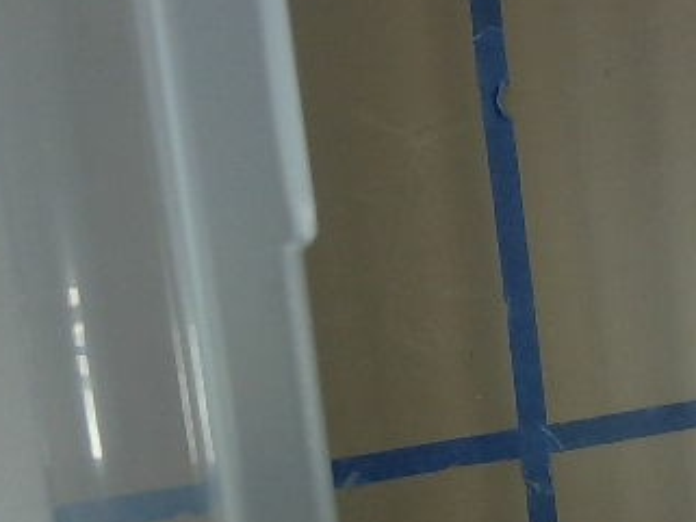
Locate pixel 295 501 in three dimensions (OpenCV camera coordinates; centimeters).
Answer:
(-1.6, 7.6, 32.3)

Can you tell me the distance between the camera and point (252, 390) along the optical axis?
0.319 metres

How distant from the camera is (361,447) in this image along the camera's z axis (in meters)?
0.323

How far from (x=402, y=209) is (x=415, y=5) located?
0.207 feet

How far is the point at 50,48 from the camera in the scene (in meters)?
0.306

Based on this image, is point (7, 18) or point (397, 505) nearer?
point (7, 18)

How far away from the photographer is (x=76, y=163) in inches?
12.16

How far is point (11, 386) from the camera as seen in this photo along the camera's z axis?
31.3 cm

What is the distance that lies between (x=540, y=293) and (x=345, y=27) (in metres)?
0.104

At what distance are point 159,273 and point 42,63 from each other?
69 millimetres

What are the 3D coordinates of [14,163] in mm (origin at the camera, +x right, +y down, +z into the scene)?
(-97, -28, 307)

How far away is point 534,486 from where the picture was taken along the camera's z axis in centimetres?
32.9

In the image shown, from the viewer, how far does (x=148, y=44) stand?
308 millimetres

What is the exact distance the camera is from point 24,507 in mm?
316

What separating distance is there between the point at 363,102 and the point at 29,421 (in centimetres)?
13.9

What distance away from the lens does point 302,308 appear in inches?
12.52

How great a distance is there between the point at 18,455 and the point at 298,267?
0.100 m

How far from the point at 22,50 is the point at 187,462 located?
0.132m

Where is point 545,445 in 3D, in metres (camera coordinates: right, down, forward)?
(0.065, 0.061, 0.328)

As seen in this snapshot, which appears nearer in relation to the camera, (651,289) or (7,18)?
(7,18)
